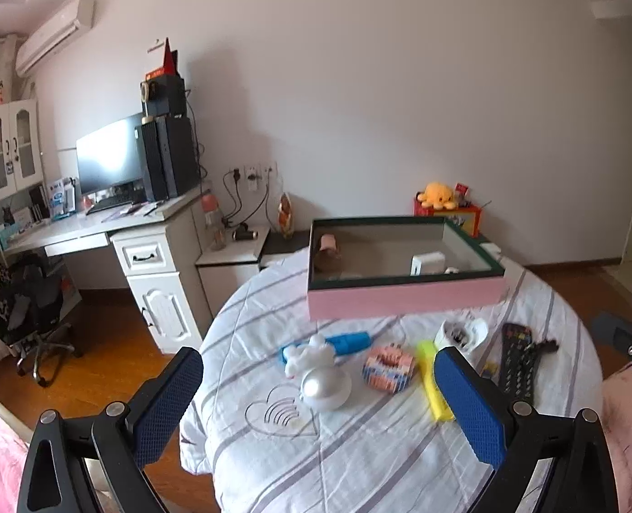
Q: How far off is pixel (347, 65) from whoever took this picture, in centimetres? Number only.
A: 116.3
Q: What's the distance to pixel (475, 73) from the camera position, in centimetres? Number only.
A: 113.8
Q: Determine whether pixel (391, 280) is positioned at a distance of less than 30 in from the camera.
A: yes
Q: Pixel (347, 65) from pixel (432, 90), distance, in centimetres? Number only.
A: 46.2
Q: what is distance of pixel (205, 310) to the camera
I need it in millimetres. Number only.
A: 1257
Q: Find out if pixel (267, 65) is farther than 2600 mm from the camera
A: no
